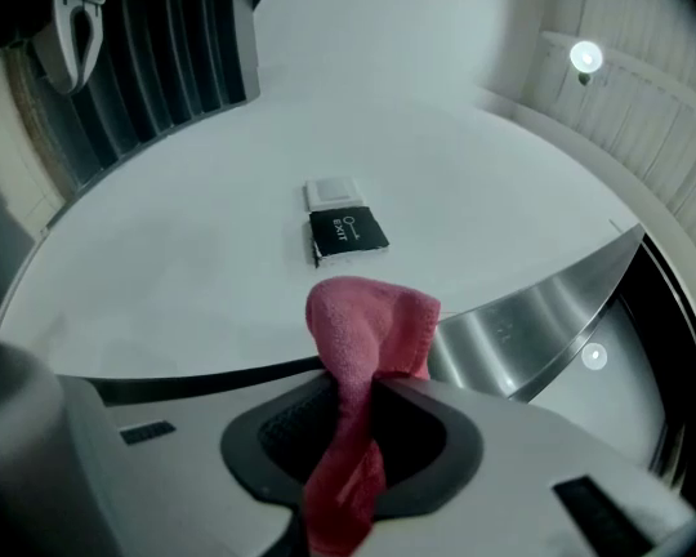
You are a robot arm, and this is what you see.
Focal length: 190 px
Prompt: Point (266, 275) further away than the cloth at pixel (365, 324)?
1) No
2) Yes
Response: 2)

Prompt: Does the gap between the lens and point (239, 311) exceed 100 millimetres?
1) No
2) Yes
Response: 2)

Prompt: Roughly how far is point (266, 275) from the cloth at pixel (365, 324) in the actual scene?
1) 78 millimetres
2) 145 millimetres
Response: 2)

